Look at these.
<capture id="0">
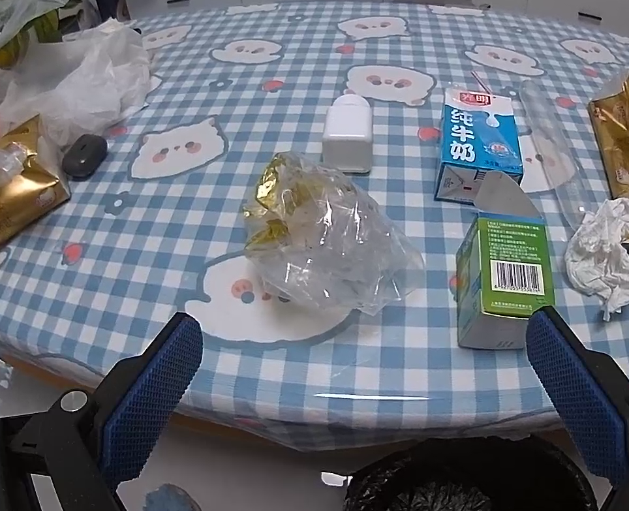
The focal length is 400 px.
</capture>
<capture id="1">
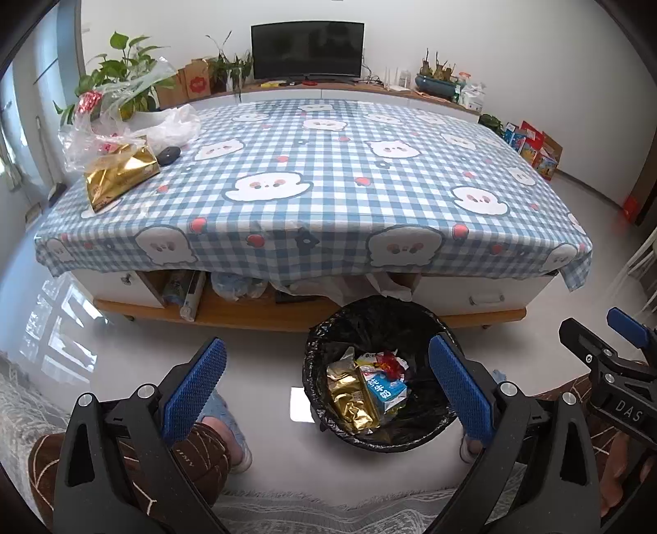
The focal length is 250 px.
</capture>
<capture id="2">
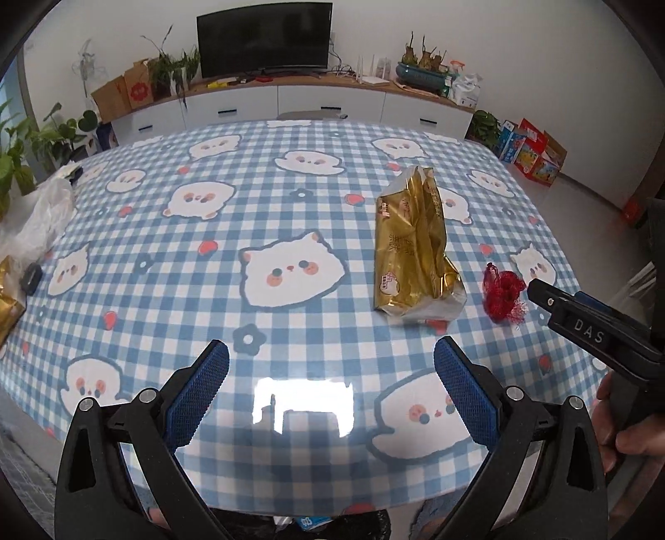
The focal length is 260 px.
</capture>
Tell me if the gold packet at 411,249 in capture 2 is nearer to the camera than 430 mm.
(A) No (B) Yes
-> B
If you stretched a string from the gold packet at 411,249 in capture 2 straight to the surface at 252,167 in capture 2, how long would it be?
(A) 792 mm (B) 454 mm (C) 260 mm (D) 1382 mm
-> C
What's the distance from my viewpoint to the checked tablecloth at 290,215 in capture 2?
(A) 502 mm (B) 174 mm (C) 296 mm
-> C
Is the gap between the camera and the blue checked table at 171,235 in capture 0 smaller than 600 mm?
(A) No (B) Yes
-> B
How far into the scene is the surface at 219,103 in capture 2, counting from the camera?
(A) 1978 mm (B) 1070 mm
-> B
